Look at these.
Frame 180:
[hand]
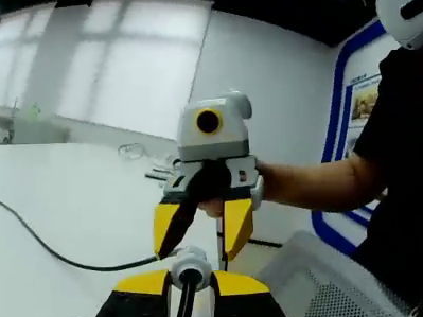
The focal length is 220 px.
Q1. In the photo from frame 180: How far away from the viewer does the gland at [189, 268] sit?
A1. 11 cm

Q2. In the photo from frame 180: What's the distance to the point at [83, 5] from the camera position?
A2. 230 cm

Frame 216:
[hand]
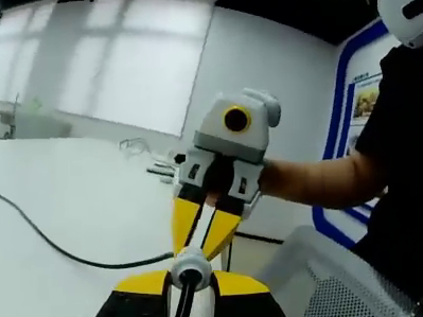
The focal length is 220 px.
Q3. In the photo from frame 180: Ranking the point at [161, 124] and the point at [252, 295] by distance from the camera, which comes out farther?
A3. the point at [161, 124]

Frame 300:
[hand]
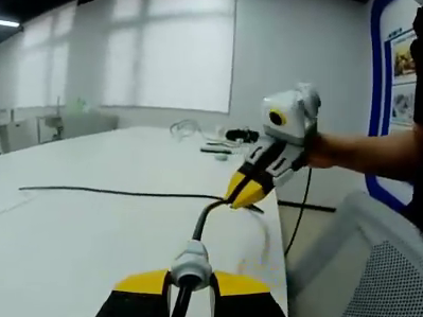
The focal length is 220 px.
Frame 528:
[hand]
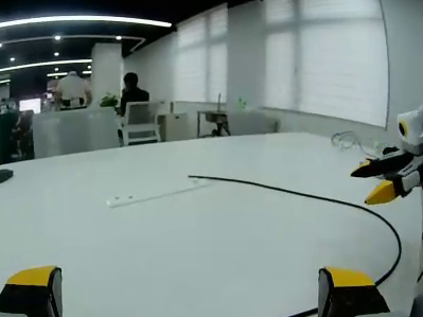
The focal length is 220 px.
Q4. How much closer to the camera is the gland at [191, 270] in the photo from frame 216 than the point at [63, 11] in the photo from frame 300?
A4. 243 cm

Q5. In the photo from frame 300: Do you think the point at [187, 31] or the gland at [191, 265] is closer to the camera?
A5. the gland at [191, 265]

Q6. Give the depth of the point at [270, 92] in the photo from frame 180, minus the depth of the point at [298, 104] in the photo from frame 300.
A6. 215 cm

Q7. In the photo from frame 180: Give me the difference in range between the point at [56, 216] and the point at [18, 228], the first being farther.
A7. 12 cm

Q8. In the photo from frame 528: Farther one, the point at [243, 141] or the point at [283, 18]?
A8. the point at [283, 18]

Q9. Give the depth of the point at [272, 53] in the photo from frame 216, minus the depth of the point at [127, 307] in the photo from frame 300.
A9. 231 cm

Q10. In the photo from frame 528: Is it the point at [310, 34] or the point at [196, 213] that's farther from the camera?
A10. the point at [310, 34]

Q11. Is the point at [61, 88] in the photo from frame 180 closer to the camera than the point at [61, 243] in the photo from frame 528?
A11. no

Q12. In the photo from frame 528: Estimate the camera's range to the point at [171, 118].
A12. 355 cm

